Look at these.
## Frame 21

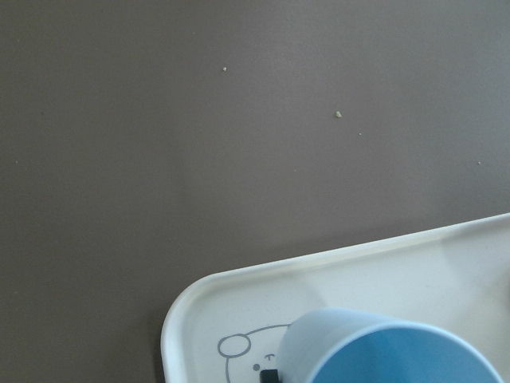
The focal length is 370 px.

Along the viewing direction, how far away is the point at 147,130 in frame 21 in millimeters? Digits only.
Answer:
223
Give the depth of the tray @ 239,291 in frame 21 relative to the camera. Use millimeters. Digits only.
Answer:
215
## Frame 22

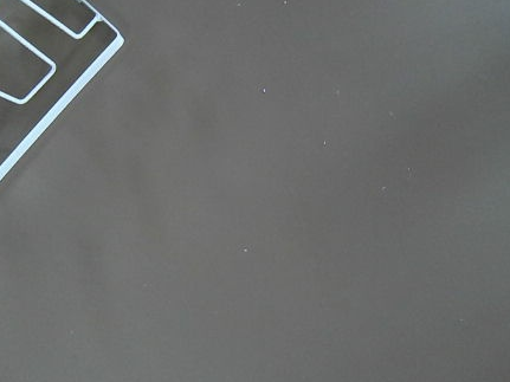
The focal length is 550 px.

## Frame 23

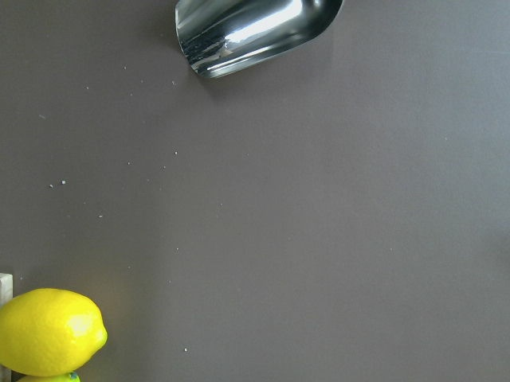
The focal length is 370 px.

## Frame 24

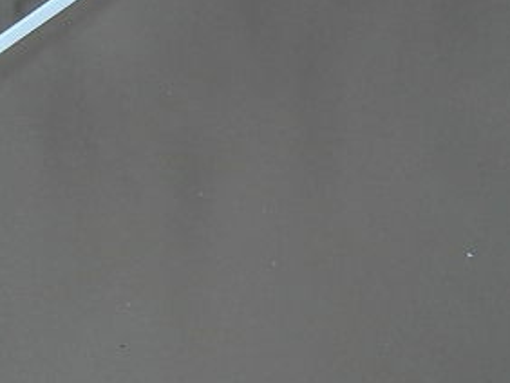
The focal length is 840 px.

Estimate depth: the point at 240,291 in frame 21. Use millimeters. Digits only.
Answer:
215
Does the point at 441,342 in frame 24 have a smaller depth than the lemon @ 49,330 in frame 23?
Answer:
no
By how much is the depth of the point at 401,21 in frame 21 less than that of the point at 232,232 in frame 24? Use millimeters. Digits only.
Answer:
114
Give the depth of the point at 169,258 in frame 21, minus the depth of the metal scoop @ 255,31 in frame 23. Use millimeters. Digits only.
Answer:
-94
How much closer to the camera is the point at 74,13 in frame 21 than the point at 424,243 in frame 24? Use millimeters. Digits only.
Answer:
148
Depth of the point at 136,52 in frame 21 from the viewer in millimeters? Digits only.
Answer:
231
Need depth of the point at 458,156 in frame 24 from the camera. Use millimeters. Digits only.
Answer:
377
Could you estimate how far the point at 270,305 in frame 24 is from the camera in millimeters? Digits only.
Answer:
380
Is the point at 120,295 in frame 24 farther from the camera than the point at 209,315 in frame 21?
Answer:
yes
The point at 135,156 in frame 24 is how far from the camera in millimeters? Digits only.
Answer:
388
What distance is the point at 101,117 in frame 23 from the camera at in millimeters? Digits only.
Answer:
329
